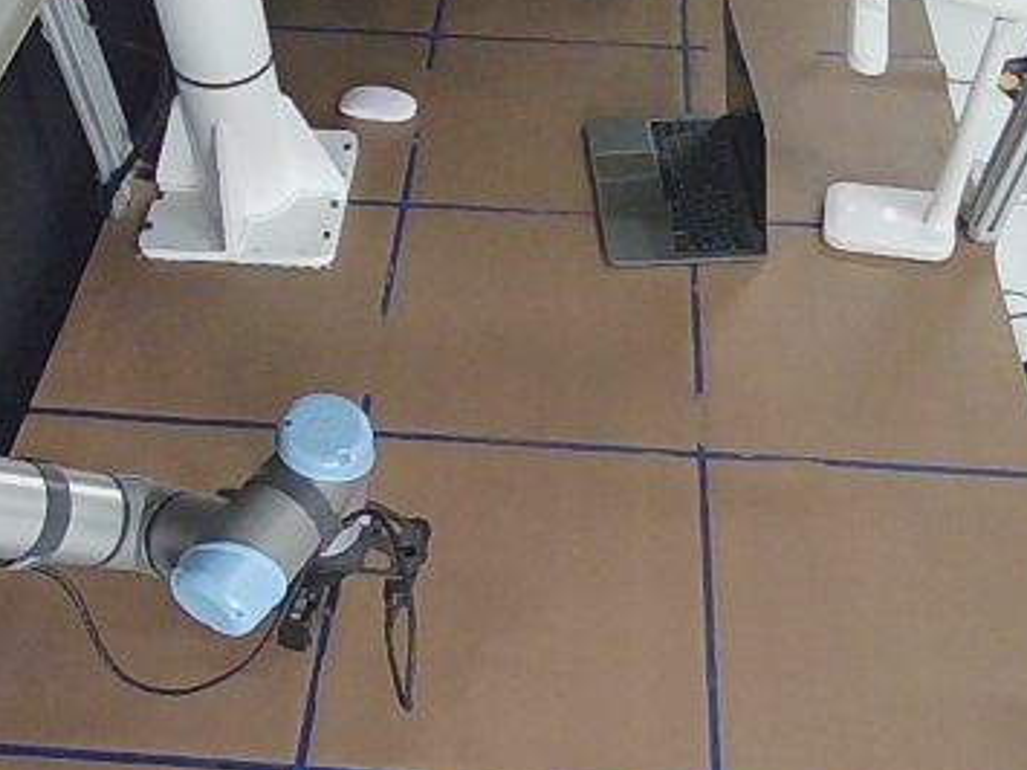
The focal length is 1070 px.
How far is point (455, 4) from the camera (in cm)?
176.7
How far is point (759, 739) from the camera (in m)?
1.037
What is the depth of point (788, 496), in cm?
120.3
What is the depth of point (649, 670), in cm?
108.3
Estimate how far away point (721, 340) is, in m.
1.336
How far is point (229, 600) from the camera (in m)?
0.774
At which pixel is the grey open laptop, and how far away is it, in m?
(695, 186), 1.495 m
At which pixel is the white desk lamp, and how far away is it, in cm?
(869, 221), 143.4 cm
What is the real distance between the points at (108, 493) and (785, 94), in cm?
124.3
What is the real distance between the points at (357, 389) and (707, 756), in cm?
59.1
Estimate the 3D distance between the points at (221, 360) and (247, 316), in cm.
7.3
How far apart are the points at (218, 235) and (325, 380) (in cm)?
28.0
